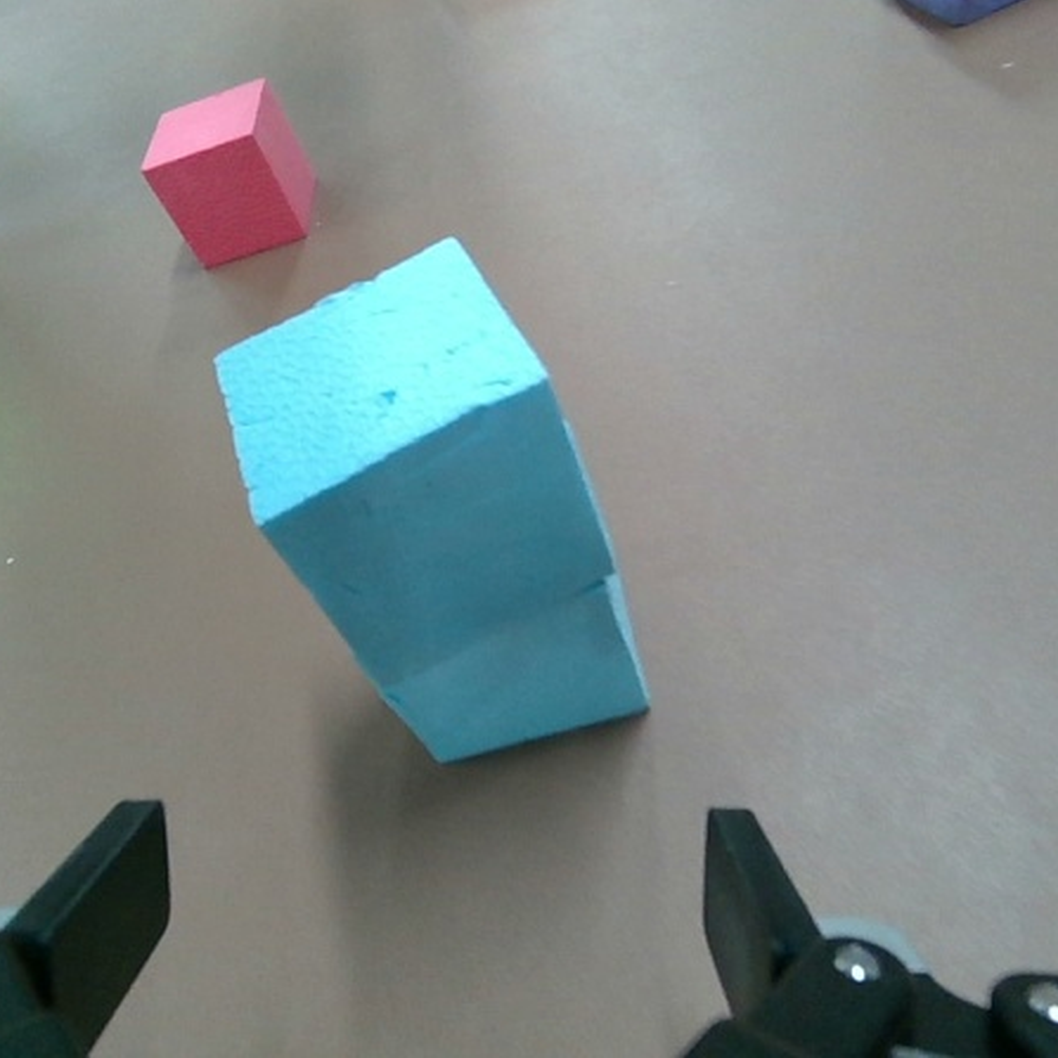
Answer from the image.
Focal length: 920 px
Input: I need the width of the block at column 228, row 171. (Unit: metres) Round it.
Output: About 0.08 metres
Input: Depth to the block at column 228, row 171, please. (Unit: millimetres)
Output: About 444 millimetres
